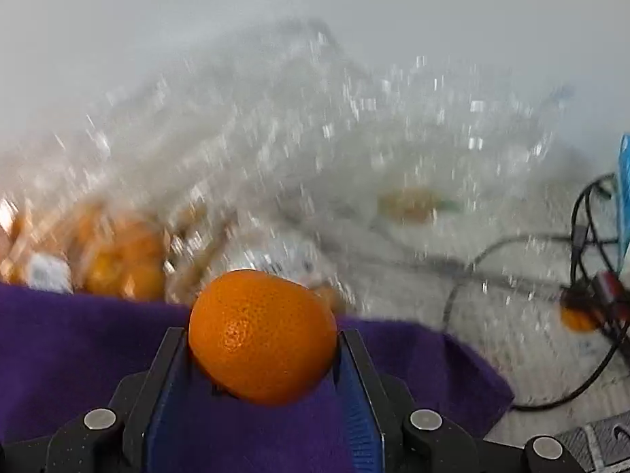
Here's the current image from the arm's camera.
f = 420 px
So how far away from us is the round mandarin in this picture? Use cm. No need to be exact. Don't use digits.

ten centimetres

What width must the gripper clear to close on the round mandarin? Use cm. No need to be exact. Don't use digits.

four centimetres

